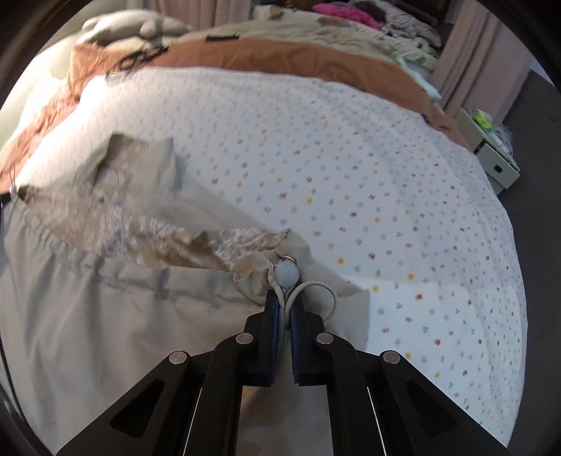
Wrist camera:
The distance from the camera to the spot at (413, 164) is 0.297 m.
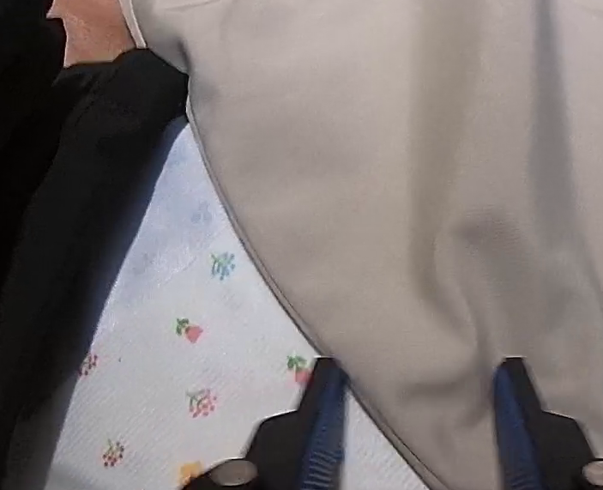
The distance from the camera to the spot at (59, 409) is 0.128 m.
